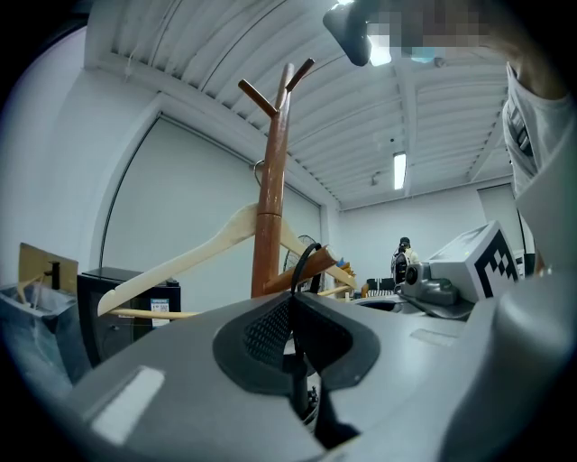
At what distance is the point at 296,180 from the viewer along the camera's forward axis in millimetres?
2372

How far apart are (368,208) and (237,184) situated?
3.313 metres

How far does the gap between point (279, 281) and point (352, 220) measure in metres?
3.910

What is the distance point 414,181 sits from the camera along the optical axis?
238.9 centimetres

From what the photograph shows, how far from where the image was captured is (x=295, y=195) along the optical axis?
8.587 ft

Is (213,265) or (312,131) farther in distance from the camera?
(312,131)

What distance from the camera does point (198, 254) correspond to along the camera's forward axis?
13.9cm

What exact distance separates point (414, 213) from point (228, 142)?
402.9 cm

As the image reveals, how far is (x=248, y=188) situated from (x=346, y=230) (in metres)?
2.922

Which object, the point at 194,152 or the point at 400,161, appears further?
the point at 400,161

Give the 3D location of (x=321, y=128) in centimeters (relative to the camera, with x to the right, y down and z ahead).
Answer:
(41.8, -136.3, 160.8)

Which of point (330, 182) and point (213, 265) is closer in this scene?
point (213, 265)

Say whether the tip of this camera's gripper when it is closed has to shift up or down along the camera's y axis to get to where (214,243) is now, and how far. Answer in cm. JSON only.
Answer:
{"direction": "up", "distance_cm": 3.5}

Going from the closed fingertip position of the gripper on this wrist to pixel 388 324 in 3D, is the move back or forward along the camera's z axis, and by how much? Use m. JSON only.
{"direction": "back", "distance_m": 0.061}

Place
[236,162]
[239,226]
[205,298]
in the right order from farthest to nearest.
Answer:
[236,162]
[205,298]
[239,226]

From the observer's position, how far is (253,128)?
5.178 ft

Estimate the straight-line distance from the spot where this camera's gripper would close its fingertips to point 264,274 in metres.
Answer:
0.052

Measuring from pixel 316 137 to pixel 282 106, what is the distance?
6.431 feet

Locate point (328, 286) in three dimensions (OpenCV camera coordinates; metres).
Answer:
(0.821, 1.283, 2.778)

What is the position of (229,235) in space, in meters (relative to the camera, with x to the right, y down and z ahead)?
(-0.077, 0.010, 0.161)

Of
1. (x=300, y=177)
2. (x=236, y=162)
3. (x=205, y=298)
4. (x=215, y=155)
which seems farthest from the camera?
(x=300, y=177)

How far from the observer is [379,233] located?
3.120 metres

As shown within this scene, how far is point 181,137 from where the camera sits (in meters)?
1.086

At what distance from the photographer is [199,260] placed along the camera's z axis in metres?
0.140

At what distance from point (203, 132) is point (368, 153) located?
247.2 cm

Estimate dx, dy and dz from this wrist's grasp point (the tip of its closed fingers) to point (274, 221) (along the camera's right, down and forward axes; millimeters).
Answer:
(-28, -61, 54)

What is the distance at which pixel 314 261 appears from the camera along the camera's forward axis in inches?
4.59
